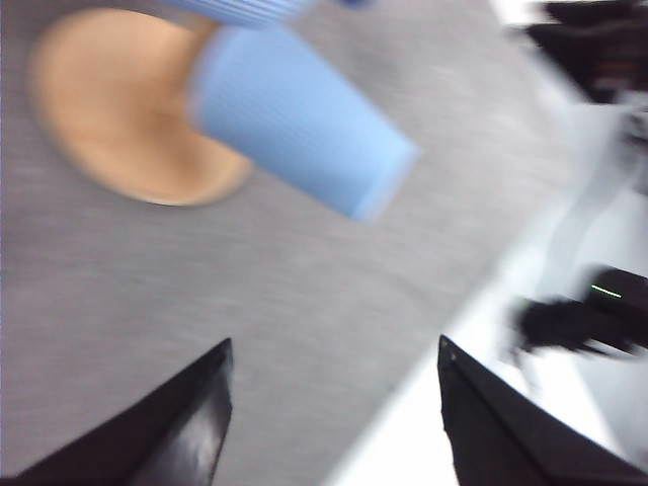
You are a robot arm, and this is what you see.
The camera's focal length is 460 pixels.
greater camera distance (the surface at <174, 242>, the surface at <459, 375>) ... The surface at <174, 242>
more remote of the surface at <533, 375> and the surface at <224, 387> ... The surface at <533, 375>
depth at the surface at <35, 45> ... 32 cm
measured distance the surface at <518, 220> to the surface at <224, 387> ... 62 cm
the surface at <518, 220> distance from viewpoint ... 66 cm
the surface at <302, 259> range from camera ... 41 cm
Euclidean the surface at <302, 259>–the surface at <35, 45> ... 25 cm
